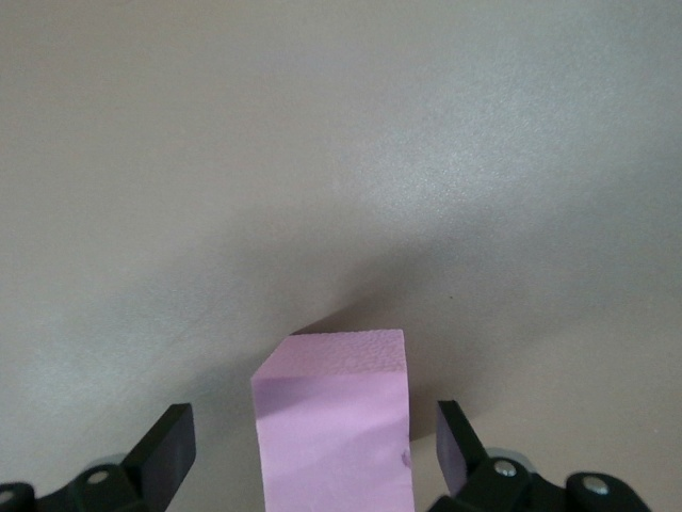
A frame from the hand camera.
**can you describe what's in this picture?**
a light pink foam-like block sits on a plain, pale surface between the two black fingers of a gripper.

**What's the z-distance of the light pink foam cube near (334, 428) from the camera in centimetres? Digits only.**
14.9

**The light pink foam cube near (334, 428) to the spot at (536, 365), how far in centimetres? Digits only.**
11.3

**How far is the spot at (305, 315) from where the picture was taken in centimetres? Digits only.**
21.3

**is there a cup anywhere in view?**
no, there's no cup

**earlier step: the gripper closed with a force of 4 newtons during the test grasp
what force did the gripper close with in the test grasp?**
4 newtons

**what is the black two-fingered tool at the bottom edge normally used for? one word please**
gripping

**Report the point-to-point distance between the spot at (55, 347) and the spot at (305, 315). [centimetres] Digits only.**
14.5

